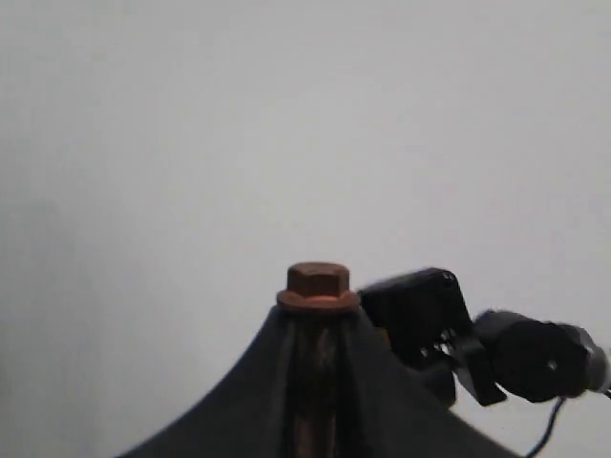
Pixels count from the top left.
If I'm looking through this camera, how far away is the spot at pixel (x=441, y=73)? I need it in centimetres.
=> 58.4
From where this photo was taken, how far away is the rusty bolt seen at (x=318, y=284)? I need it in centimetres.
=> 10.9
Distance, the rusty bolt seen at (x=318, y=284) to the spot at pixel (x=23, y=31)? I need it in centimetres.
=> 59.1
